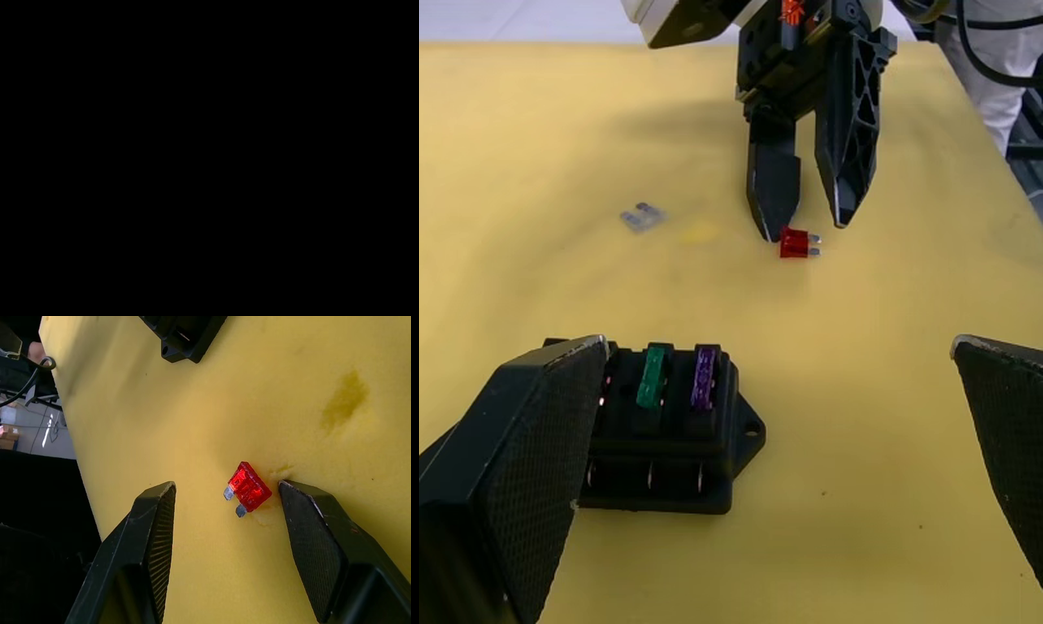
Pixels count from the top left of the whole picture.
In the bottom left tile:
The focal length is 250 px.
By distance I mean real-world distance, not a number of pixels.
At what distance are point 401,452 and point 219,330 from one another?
0.349ft

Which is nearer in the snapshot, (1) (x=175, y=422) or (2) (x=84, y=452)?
(1) (x=175, y=422)

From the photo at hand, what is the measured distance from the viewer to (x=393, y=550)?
2.88 inches

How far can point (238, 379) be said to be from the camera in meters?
0.126

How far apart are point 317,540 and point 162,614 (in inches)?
1.94

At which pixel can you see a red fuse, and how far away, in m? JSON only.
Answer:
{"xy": [248, 487], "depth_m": 0.101}

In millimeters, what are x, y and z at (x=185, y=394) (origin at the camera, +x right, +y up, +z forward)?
(-12, 45, 154)

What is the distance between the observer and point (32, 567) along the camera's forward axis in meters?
0.260

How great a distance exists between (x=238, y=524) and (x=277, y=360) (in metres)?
0.074

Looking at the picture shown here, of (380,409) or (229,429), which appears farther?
(229,429)

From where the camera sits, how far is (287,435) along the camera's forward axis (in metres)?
0.103

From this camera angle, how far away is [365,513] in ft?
0.260

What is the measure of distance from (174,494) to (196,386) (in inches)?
2.81

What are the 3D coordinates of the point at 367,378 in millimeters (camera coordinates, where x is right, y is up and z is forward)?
(56, 31, 86)

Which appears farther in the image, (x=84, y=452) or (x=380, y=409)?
(x=84, y=452)

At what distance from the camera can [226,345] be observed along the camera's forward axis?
5.26 inches

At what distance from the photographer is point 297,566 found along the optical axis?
0.087m

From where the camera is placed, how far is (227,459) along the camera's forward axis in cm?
12.4
